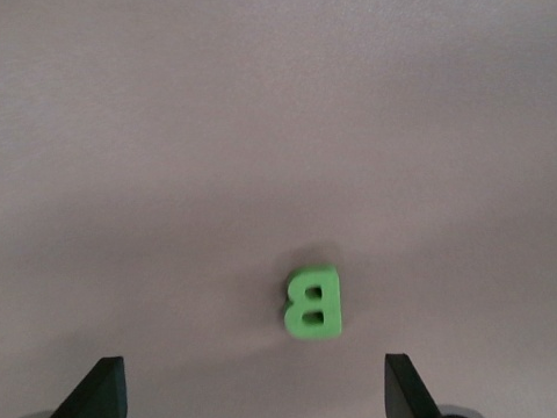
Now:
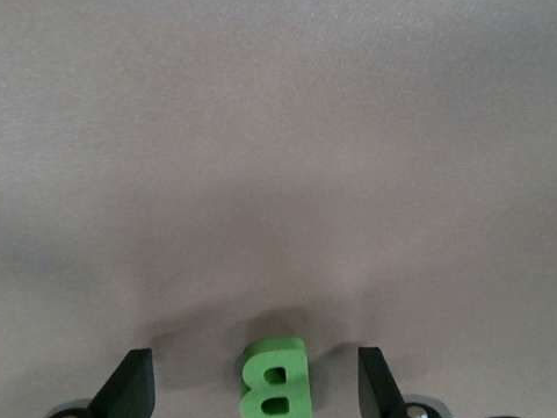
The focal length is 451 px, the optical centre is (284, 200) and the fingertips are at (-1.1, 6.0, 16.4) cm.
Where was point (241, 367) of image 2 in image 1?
[287, 284]
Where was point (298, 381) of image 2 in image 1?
[332, 298]
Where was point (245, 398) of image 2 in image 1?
[289, 311]
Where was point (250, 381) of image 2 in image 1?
[293, 296]
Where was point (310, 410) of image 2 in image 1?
[340, 323]
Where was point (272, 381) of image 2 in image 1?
[311, 297]
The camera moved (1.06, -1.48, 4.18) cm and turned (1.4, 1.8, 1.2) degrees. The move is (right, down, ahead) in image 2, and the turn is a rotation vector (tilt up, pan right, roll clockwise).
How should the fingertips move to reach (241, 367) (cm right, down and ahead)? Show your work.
Match in image 1: (287, 284)
Lens distortion: small
With the camera's turn undone = (287, 284) rotated by (-1.4, -1.8, -1.2) degrees = (275, 296)
Disparity in y = 296 - 367 = -71 px
Pixels from centre = 296 - 200 = 96 px
Depth = (focal length * move down - pixels from centre * move ahead) / disparity = (451 * (-1.48) - 96 * 4.18) / (-71) = (-667.48 - 401.28) / (-71) = -1068.76 / (-71) = 15.1 cm
Right of the camera = (x - centre x) * depth / focal length = (241 - 284) * 15.1 / 451 = -1.4 cm
Down from the camera = (y - centre y) * depth / focal length = (367 - 200) * 15.1 / 451 = 5.6 cm
From the fingertips = (right, down, depth) - fingertips = (-1.4, 5.6, 15.1) - (-1.1, 6.0, 16.4) = (-0.3, -0.4, -1.3) cm
Between the fingers? yes
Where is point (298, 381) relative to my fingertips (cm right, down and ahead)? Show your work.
Match in image 1: (332, 298)
Lens distortion: small
With the camera's turn undone = (332, 298) rotated by (-1.4, -1.8, -1.2) degrees = (320, 308)
Disparity in y = 308 - 381 = -73 px
Pixels from centre = 308 - 200 = 108 px
Depth = (focal length * move down - pixels from centre * move ahead) / disparity = (451 * (-1.48) - 108 * 4.18) / (-73) = (-667.48 - 451.44) / (-73) = -1118.92 / (-73) = 15.3 cm
Right of the camera = (x - centre x) * depth / focal length = (298 - 284) * 15.3 / 451 = 0.5 cm
Down from the camera = (y - centre y) * depth / focal length = (381 - 200) * 15.3 / 451 = 6.1 cm
From the fingertips = (right, down, depth) - fingertips = (0.5, 6.1, 15.3) - (-1.1, 6.0, 16.4) = (1.6, 0.1, -1.1) cm
Between the fingers? yes
